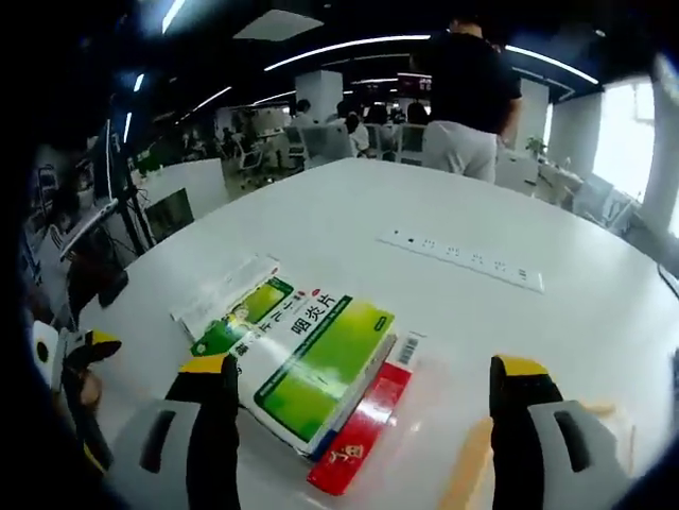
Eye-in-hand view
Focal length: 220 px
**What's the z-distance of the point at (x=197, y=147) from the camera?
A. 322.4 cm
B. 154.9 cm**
A. 322.4 cm

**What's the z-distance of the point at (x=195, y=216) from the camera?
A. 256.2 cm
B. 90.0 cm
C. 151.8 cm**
C. 151.8 cm

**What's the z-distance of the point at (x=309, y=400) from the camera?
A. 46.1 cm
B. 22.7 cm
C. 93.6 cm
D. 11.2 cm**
D. 11.2 cm

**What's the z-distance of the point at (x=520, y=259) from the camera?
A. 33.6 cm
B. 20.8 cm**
A. 33.6 cm

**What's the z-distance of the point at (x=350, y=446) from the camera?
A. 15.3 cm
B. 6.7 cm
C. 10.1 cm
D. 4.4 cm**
C. 10.1 cm

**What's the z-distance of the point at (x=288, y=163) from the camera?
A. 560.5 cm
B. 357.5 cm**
B. 357.5 cm

